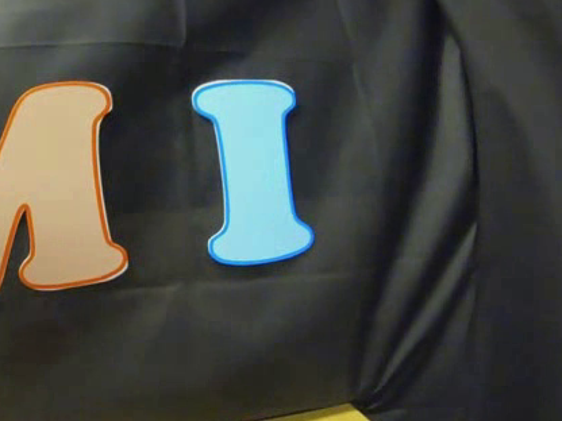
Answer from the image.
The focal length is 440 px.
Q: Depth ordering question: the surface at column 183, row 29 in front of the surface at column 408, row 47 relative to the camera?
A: Yes
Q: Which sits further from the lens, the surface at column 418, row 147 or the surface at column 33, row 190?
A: The surface at column 418, row 147
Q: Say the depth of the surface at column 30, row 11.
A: 46.0 cm
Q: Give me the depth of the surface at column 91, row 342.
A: 54.0 cm
